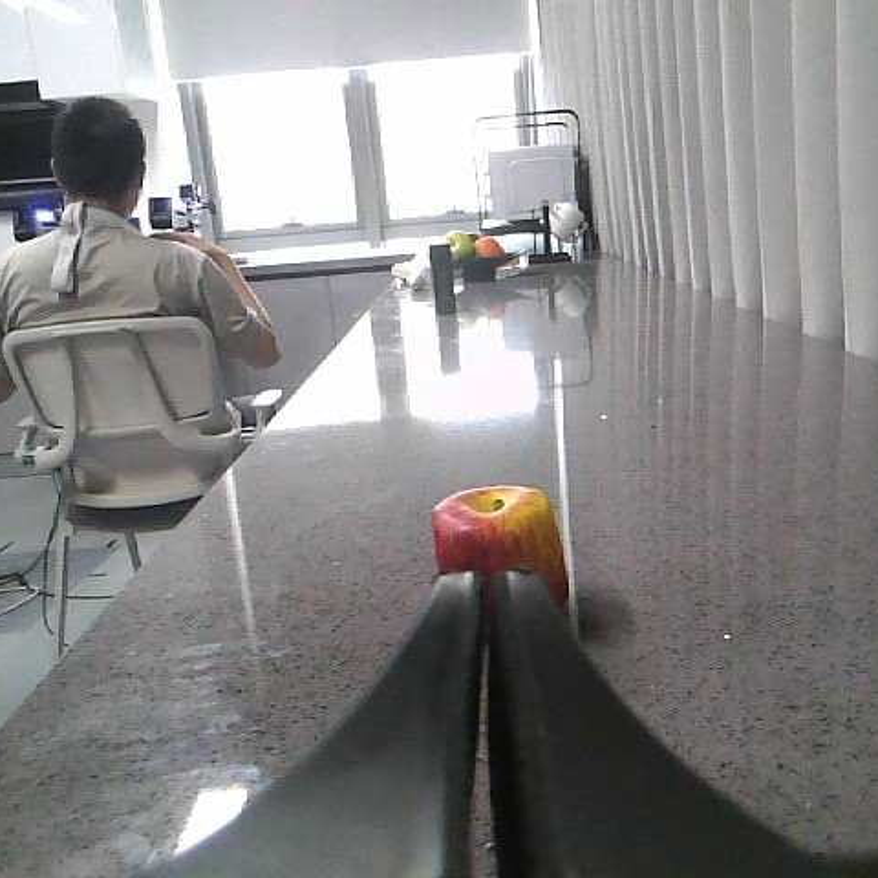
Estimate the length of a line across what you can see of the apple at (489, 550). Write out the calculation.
Actual size ~ 5.9 cm
Edges: (438, 556), (560, 542)
Size in the image = sqrt((560 - 438)**2 + (556 - 542)**2) = 123 px
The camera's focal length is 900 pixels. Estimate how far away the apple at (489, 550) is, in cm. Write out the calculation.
Distance from the camera = focal length * actual size / size in the image = 900 * 5.9 / 123 = 43.2 cm
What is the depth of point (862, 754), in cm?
34.1
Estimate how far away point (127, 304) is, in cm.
200.5
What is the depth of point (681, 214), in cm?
186.7
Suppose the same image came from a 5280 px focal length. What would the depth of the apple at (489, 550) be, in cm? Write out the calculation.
Distance from the camera = focal length * actual size / size in the image = 5280 * 5.9 / 123 = 253.3 cm
